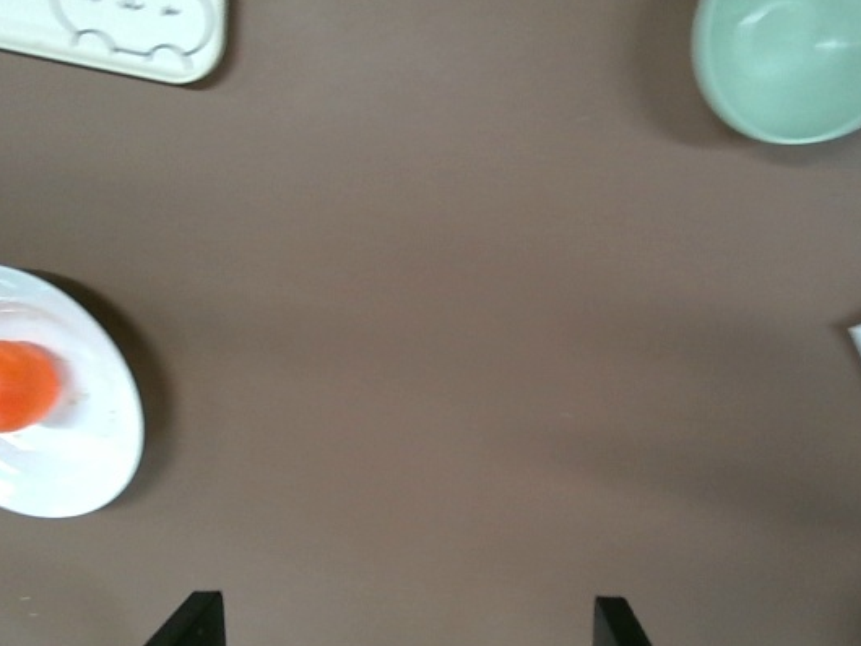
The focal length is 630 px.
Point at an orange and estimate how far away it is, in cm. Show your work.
Location: (5, 387)
Edges: (4, 341), (4, 430)
Apparent size = 430 - 341 = 89 px
Physical size ≈ 7.1 cm
Distance = focal length × physical size / apparent size = 630 × 7.1 / 89 = 50.3 cm
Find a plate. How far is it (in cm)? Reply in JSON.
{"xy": [59, 468], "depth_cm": 55.7}
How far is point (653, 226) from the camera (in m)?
0.43
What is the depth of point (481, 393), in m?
0.49
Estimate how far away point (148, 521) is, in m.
0.58
